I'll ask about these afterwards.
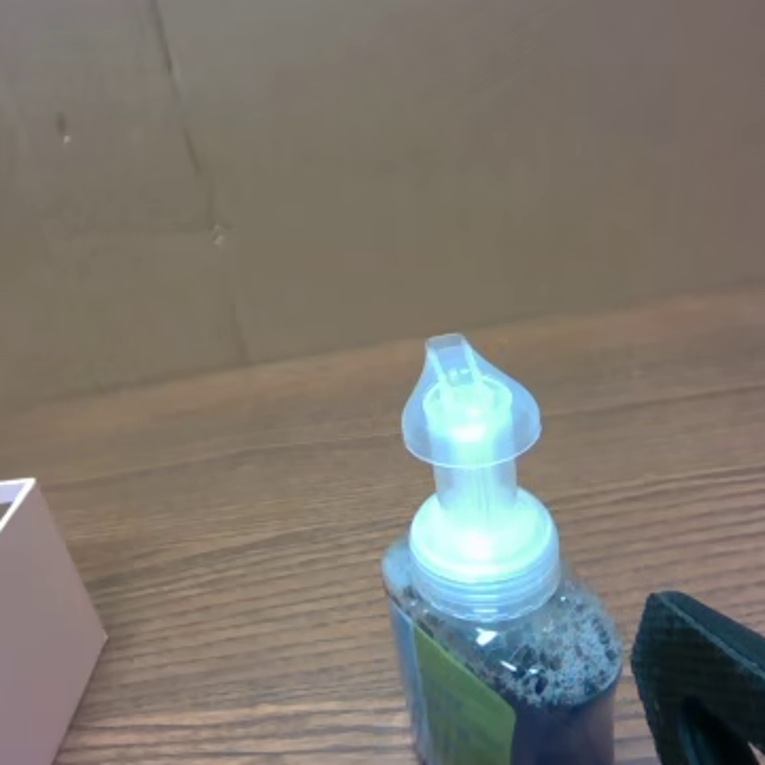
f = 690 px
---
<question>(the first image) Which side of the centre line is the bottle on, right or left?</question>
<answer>Right</answer>
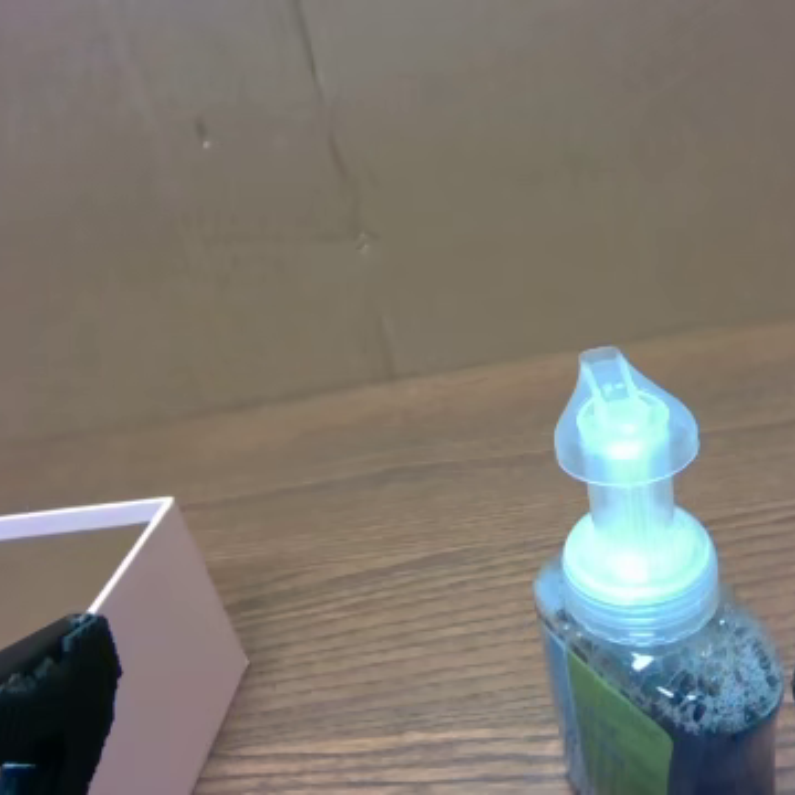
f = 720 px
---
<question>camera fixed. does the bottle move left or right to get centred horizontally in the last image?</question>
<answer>Left</answer>
